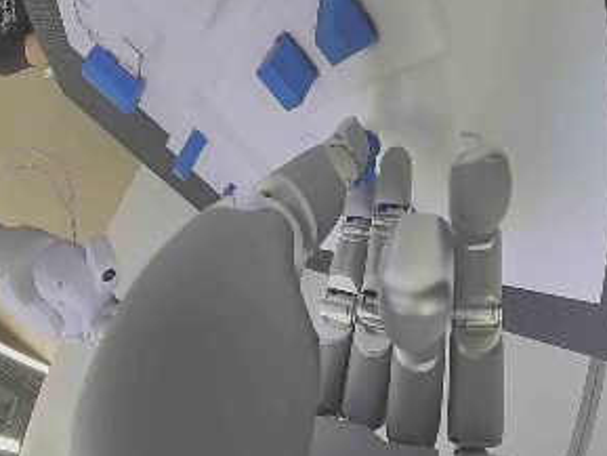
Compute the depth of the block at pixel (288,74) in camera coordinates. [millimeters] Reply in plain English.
Relative to the camera, the block at pixel (288,74) sits at a depth of 110 mm.
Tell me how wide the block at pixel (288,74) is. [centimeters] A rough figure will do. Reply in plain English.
Side to side, the width of the block at pixel (288,74) is about 2 cm.
